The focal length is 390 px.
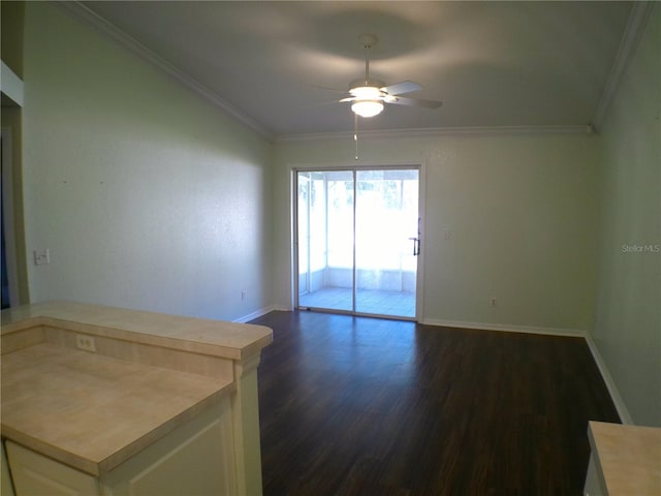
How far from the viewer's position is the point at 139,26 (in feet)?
9.77

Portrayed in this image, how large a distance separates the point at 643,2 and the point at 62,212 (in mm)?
3854

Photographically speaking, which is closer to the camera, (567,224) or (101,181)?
(101,181)

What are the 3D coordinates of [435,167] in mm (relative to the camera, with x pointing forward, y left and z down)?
(5012, -1354, -1034)

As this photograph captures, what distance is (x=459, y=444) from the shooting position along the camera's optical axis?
2471 millimetres

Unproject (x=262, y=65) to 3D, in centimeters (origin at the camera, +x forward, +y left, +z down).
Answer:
(348, 61, -164)

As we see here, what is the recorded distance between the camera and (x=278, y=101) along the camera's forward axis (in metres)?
4.38

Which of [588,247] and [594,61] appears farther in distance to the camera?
[588,247]

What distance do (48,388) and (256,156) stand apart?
170 inches

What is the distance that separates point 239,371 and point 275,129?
4.57 metres

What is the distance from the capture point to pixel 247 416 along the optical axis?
1.44 m

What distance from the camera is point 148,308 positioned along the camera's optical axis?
3.54 m

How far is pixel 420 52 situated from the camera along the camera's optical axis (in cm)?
305

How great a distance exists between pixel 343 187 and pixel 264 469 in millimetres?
4046

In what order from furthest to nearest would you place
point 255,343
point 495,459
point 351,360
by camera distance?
point 351,360 > point 495,459 > point 255,343

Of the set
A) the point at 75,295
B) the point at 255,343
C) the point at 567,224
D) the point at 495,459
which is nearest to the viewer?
the point at 255,343

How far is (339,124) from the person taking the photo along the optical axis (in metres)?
5.03

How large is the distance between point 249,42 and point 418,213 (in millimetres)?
2964

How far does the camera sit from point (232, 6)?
2.62m

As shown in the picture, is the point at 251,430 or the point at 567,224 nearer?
the point at 251,430

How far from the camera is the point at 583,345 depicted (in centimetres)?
434

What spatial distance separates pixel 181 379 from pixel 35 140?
86.5 inches

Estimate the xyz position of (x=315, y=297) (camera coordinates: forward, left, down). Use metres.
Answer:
(6.07, 0.23, 0.77)
